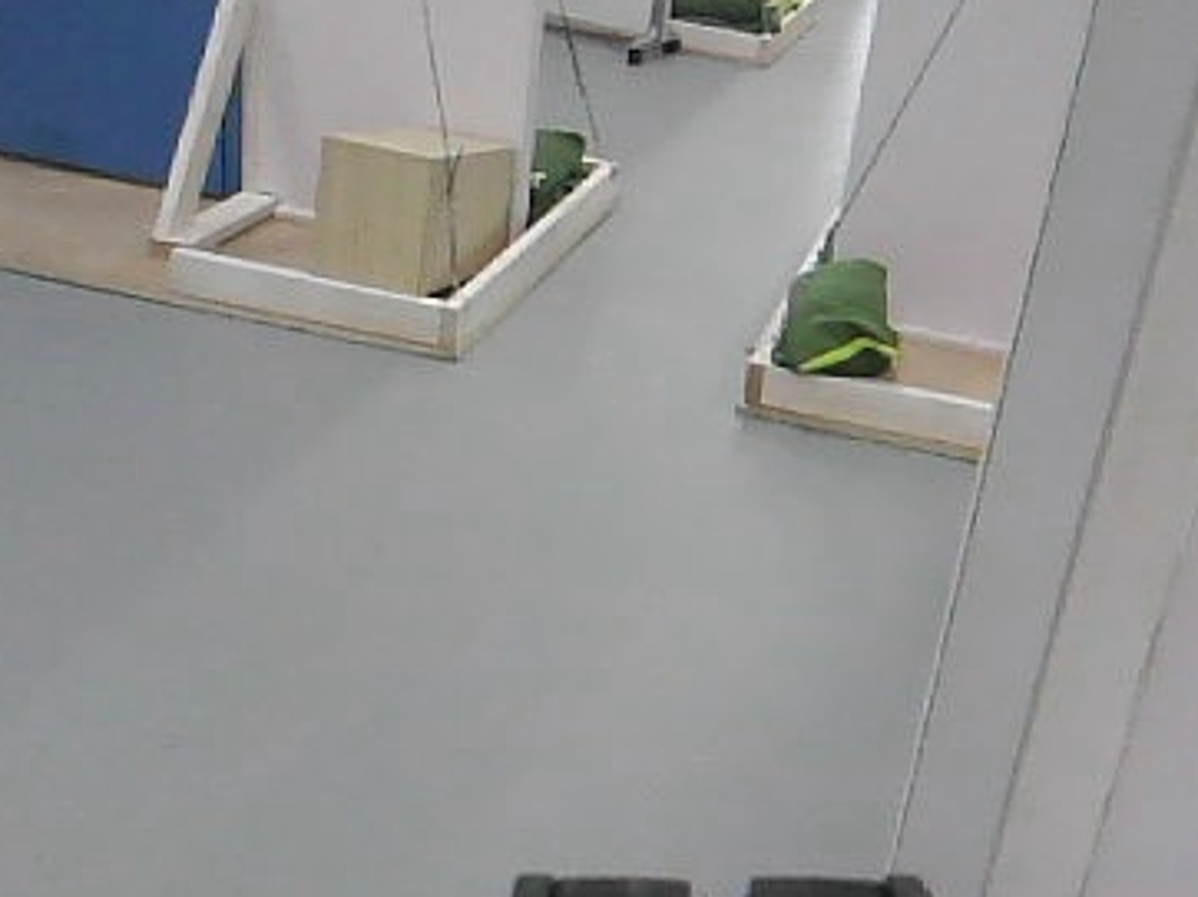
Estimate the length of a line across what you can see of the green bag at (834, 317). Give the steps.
Physical span ≈ 18.7 cm
Opposite edges: (785, 317), (888, 317)
Span in pixels = 888 - 785 = 103 px
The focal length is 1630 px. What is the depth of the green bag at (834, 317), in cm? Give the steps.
Distance from the camera = focal length × physical span / span in pixels = 1630 × 18.7 / 103 = 295.9 cm
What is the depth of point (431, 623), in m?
2.079
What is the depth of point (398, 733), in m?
1.856
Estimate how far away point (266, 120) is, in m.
3.342
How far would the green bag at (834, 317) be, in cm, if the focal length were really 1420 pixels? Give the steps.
Distance from the camera = focal length × physical span / span in pixels = 1420 × 18.7 / 103 = 257.8 cm
